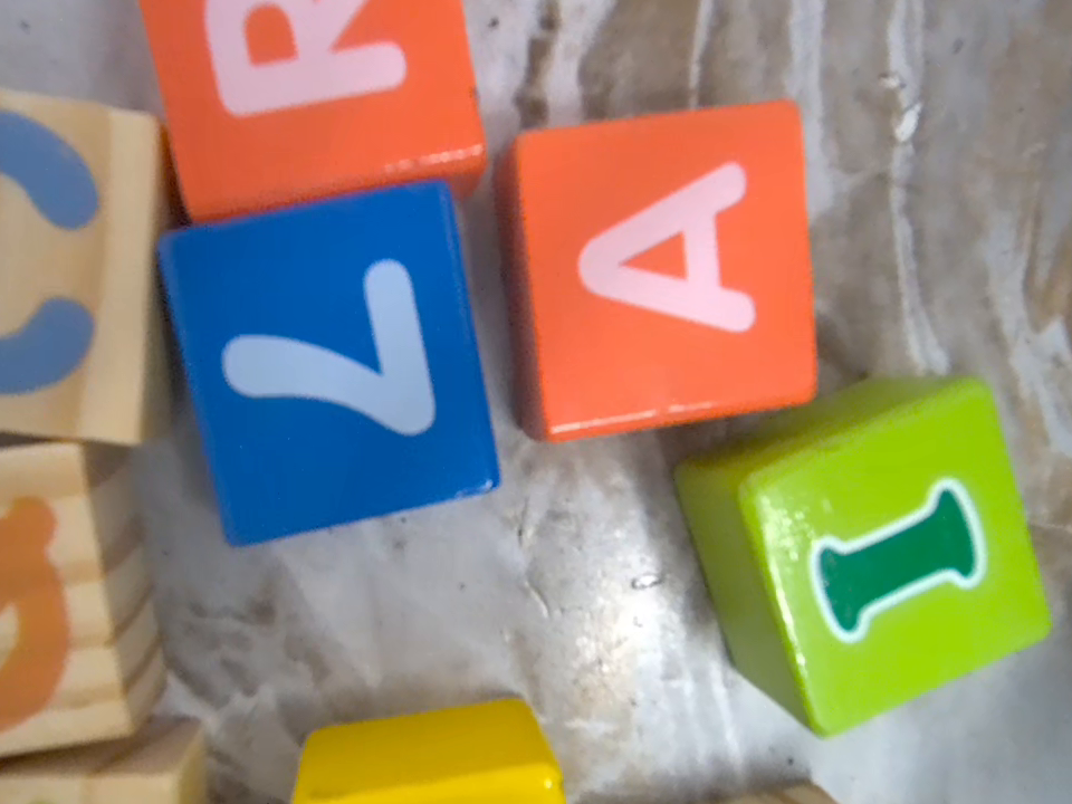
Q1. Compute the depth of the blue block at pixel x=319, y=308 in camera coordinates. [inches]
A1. 2.9

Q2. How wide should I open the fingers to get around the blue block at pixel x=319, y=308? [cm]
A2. 2.8

